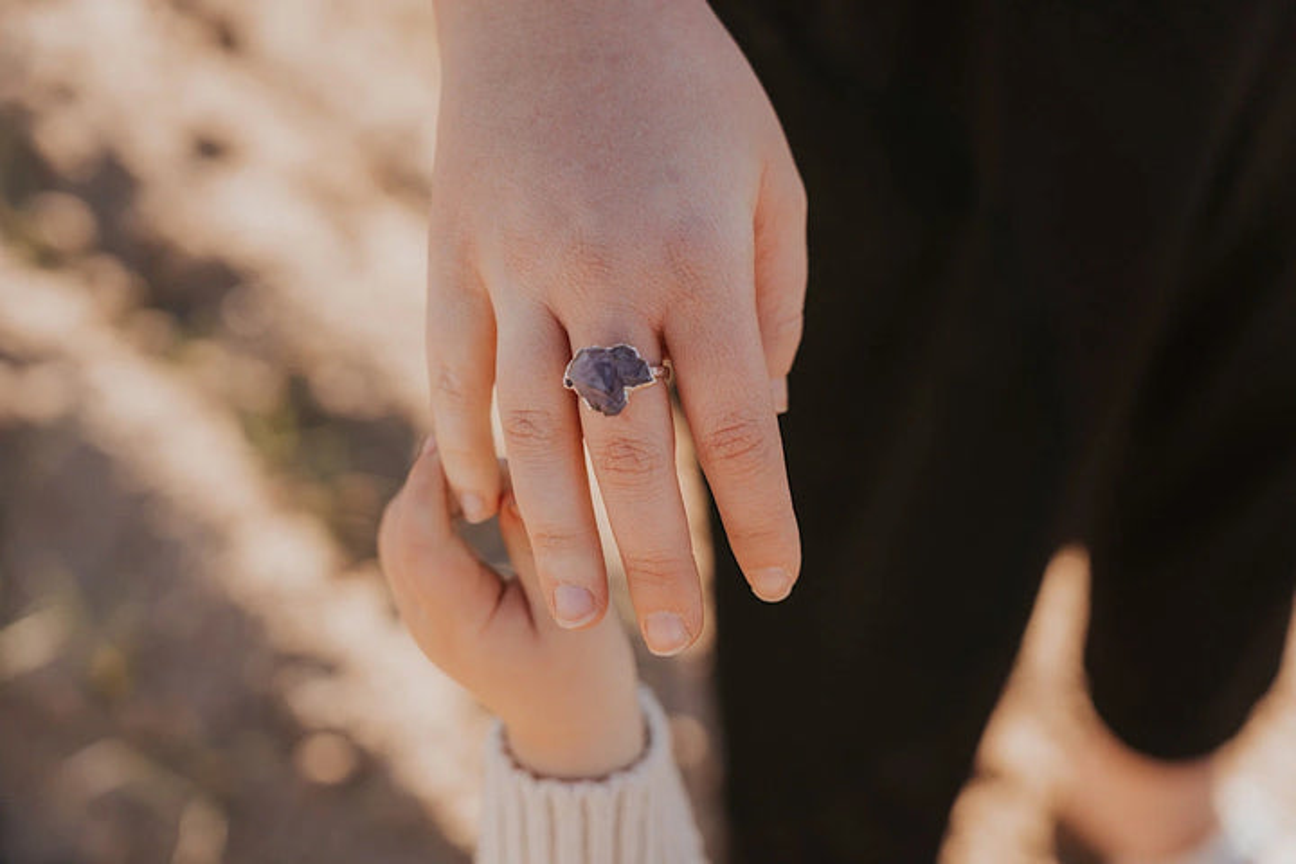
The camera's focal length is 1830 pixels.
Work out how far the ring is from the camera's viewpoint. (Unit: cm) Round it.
41
